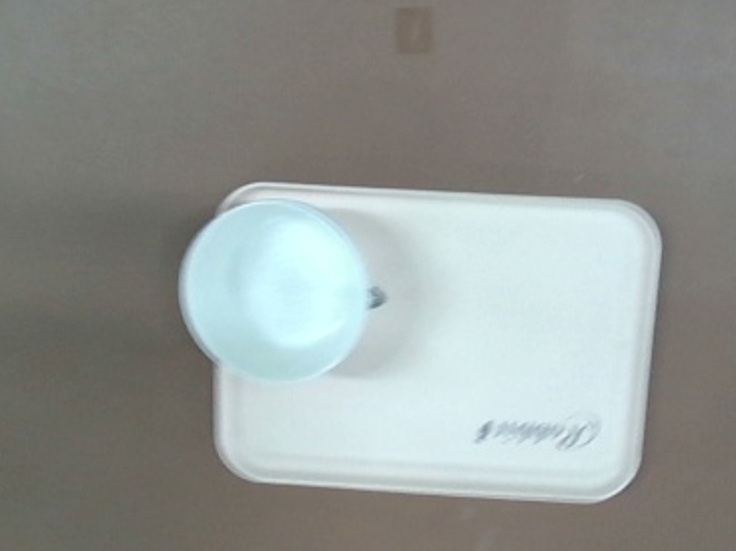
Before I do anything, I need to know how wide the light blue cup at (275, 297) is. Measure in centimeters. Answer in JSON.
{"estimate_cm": 12.3}
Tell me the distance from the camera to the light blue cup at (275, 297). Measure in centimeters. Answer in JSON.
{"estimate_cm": 53.4}
